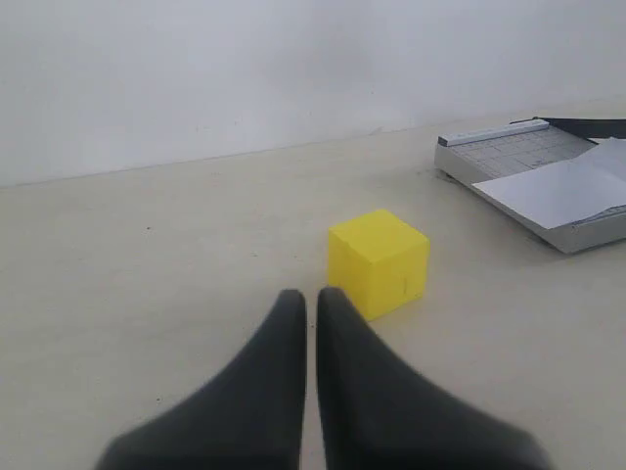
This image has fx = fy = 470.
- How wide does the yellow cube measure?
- Approximately 93 mm.
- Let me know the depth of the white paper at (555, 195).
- Somewhere near 491 mm.
